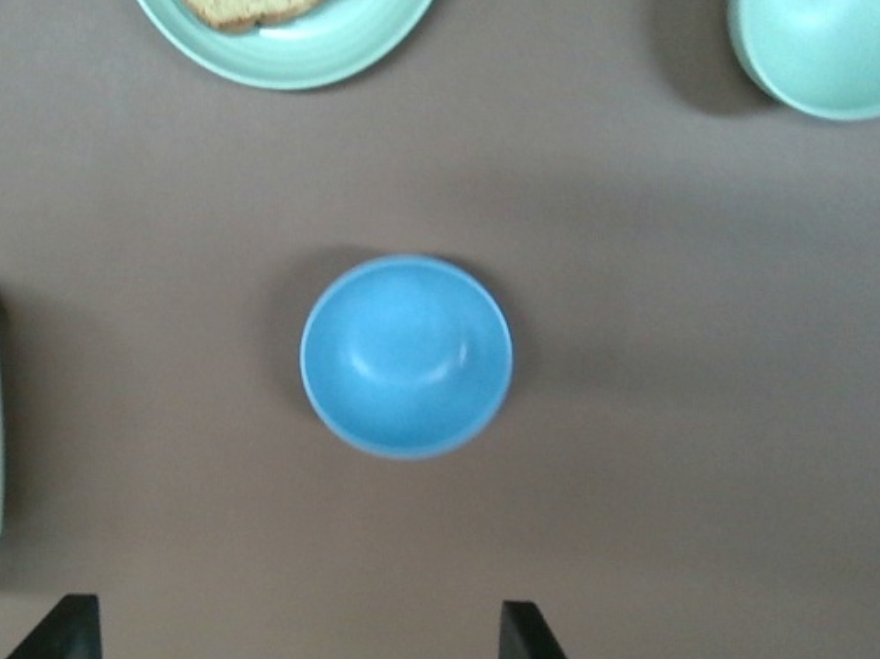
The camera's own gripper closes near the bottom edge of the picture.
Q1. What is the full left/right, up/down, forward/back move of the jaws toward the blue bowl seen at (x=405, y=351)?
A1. Looks like 5.3 cm to the right, 5.5 cm up and 32.0 cm forward.

